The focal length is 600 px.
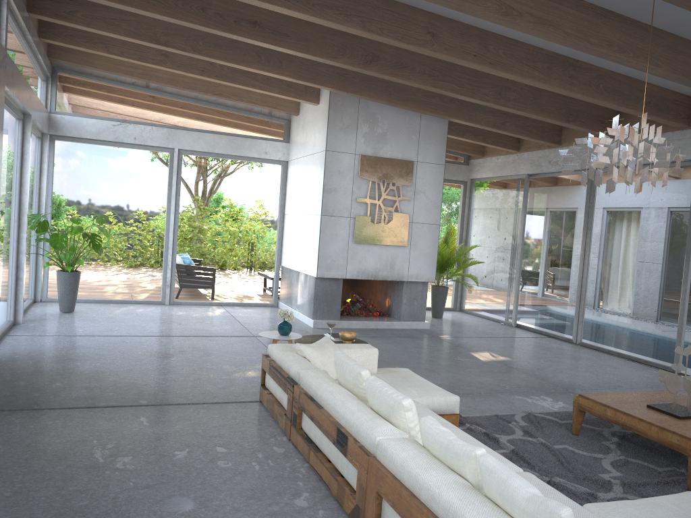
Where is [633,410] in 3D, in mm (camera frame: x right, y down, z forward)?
(2153, 1133, 4476)

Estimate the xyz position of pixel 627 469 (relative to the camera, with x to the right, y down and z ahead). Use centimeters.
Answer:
(198, 148, 419)

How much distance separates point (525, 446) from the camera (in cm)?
451

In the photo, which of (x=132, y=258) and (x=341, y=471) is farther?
(x=132, y=258)

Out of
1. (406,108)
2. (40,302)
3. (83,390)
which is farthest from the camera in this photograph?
(40,302)

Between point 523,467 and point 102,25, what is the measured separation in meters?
6.69

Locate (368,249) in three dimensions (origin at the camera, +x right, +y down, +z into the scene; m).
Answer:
(0.36, -0.14, 9.31)

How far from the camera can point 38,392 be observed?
4.97m

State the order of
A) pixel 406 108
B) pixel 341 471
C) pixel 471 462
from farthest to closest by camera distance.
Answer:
1. pixel 406 108
2. pixel 341 471
3. pixel 471 462

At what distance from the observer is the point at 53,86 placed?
9.46 meters

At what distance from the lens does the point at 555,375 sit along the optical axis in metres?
7.06

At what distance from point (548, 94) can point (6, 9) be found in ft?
21.2

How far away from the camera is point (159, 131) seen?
10059 mm

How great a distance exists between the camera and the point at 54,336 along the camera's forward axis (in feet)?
23.4

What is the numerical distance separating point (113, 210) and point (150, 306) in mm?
1704

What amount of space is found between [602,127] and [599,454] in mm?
5540

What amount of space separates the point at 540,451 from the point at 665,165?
2196 millimetres

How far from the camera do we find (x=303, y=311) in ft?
31.6

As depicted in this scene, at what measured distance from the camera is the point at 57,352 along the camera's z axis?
638 centimetres

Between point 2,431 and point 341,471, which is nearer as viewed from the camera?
point 341,471

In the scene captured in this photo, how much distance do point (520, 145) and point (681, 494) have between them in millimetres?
8360

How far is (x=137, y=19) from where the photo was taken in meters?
7.32

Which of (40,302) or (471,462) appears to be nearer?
(471,462)
